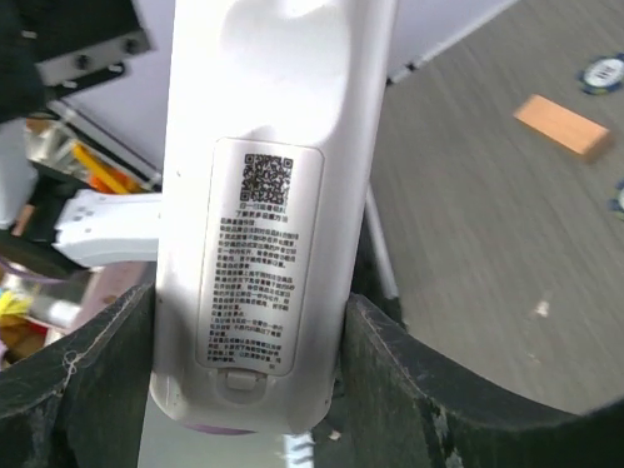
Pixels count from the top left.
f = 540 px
How much more remote from the camera is pixel <236, 21> than pixel <438, 454>?
Answer: Roughly 1.7 inches.
From the camera, how far is pixel <289, 252>?
Answer: Around 5.0 inches.
How far from the camera would you say pixel <284, 399> is?
Answer: Approximately 5.3 inches.
Need depth of pixel <328, 427> from the camera.
Answer: Somewhere near 17.2 inches.
what is distance of pixel <435, 259> to the camera
Answer: It's about 18.2 inches away.
distance from camera to pixel <289, 426>?
Answer: Roughly 5.3 inches.
